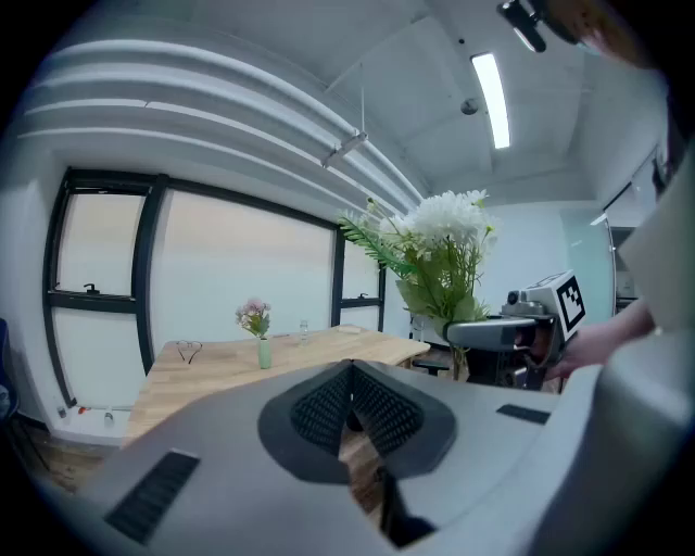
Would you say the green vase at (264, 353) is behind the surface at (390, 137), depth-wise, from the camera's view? no
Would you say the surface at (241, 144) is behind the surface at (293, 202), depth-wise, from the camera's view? no
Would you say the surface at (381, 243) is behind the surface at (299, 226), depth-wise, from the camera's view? no
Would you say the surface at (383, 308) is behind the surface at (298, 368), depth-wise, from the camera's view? yes
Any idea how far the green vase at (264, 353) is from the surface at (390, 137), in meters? 2.89 m
